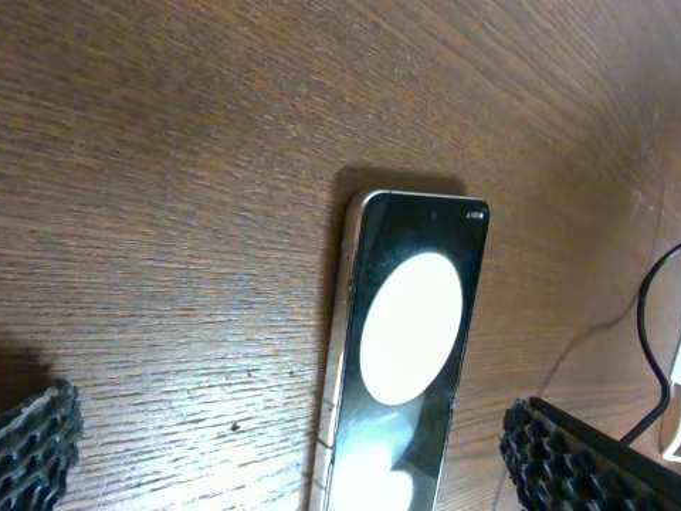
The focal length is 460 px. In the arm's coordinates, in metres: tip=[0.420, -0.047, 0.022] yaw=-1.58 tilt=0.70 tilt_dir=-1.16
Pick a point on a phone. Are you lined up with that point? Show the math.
Phone: pixel (416, 233)
Where the gripper would land if lowered vertically: (213, 360)
Gap right in the picture: about 0.070 m
Gap up in the picture: about 0.031 m
Picture right, in the arm's axes = (cos(yaw), sin(yaw)) = (cos(-1.58), sin(-1.58)) = (-0.009, -1.000)
Picture up, in the arm's axes = (-sin(yaw), cos(yaw)) = (1.000, -0.009)
Move = gap right * picture right + gap up * picture up = 0.070 * (-0.009, -1.000) + 0.031 * (1.000, -0.009) = (0.030, -0.070) m
Goal = tip + move = (0.420, -0.047) + (0.030, -0.070) = (0.450, -0.117) m
Distance to move = sqrt(0.030^2 + (-0.070)^2) = 0.076 m
Lined up (within 0.02 m)? 0.076 >= 0.02, so no
